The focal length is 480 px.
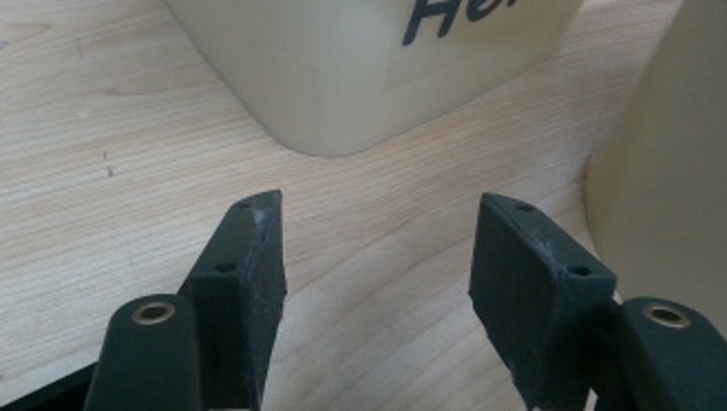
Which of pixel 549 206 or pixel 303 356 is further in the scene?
pixel 549 206

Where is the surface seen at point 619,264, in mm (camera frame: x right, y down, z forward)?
(75, 17, 145)

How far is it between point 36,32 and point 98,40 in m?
0.028

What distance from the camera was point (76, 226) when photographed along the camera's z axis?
142mm

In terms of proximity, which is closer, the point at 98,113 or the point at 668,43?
the point at 668,43

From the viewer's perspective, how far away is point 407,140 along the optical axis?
17.1 centimetres

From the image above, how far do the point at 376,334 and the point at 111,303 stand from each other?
7.4cm

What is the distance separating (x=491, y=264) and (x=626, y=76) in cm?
14.4

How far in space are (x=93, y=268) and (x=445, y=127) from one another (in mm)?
124

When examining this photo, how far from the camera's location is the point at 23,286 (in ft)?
0.426

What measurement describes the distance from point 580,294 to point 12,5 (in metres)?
0.244

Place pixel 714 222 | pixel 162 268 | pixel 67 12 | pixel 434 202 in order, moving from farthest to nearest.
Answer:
pixel 67 12 > pixel 434 202 > pixel 162 268 > pixel 714 222

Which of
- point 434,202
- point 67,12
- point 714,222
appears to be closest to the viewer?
point 714,222

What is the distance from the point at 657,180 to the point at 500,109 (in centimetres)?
6.7

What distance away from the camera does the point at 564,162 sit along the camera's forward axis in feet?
0.559

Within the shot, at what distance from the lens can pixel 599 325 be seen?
76 mm

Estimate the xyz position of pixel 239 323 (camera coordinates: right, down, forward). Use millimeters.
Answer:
(-19, 19, 74)

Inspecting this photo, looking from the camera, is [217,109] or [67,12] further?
[67,12]

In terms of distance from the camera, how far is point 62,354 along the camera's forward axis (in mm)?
120

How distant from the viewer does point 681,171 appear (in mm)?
120

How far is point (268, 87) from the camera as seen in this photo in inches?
5.90

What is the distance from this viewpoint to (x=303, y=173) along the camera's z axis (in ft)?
0.522

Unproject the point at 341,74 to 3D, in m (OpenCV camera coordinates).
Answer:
(-0.006, -0.036, 0.133)
